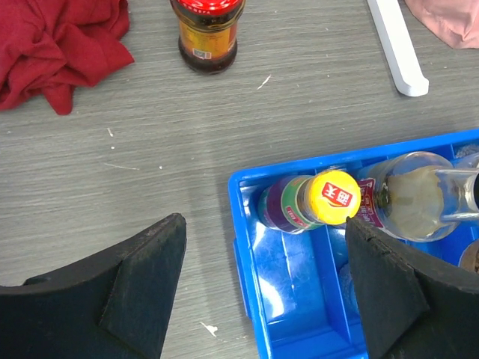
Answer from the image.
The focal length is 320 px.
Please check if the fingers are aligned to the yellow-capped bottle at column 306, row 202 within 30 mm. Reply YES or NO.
NO
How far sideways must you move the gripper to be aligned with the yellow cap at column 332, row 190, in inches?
right by 1.6 in
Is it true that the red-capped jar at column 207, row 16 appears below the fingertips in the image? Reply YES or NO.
NO
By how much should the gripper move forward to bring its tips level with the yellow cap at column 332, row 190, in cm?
roughly 3.6 cm
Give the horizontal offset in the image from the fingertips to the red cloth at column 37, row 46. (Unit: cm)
left by 20.3 cm
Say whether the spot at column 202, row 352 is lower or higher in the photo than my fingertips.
lower
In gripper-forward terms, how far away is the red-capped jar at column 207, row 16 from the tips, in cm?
roughly 19.0 cm
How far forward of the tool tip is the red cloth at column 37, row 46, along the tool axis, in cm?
roughly 19.1 cm
